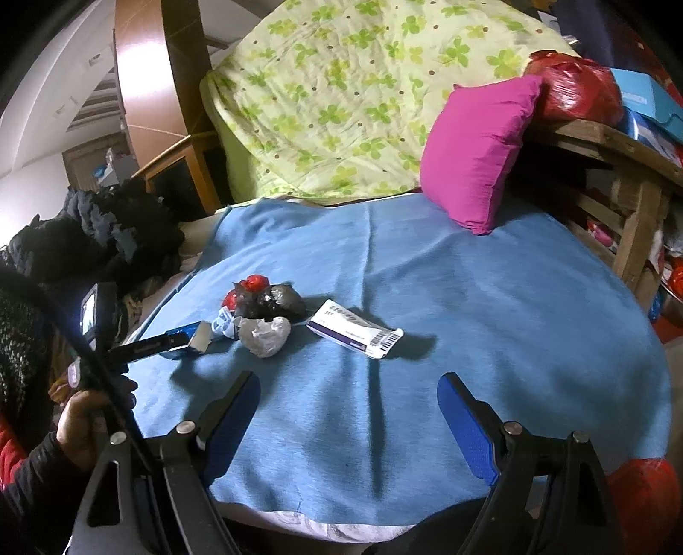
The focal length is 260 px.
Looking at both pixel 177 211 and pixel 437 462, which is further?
pixel 177 211

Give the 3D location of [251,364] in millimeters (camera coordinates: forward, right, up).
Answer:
(326, -125, -84)

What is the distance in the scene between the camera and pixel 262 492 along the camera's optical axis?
0.648ft

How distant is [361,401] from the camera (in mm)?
244

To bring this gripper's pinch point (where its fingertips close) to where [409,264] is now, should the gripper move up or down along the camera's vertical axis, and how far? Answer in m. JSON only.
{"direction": "up", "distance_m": 0.094}

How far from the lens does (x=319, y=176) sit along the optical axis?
88.9cm

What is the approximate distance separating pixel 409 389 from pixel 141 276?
0.813m

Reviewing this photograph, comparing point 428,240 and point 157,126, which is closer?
point 428,240

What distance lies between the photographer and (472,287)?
0.350 m

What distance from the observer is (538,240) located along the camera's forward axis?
0.401 meters

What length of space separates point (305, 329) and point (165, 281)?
0.647m

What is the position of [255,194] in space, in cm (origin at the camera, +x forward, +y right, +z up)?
(110.8, -41.8, 49.9)

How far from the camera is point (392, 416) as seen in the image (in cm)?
22.7

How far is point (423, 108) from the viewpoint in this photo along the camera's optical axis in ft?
2.339

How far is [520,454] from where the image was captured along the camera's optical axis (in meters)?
0.055

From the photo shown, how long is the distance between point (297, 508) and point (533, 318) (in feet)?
1.119

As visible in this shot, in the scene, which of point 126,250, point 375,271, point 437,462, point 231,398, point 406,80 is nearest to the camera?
point 231,398

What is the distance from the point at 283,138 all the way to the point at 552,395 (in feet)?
3.805

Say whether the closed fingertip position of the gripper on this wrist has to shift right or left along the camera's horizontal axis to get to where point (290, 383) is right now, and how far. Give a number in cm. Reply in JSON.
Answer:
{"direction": "left", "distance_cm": 6.4}

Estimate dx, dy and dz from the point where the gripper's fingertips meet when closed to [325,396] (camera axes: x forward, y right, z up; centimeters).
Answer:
(12.7, -2.1, -6.1)

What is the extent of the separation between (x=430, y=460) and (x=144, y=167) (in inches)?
56.58

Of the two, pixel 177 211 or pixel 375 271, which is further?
pixel 177 211

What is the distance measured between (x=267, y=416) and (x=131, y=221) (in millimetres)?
728

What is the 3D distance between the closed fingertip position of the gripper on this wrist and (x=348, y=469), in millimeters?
125

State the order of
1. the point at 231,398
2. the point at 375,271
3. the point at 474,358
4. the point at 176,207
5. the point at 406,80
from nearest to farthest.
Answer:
the point at 231,398
the point at 474,358
the point at 375,271
the point at 406,80
the point at 176,207

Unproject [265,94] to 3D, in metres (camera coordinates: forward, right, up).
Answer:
(0.829, -0.344, 0.890)

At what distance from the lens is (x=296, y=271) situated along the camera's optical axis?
498 mm
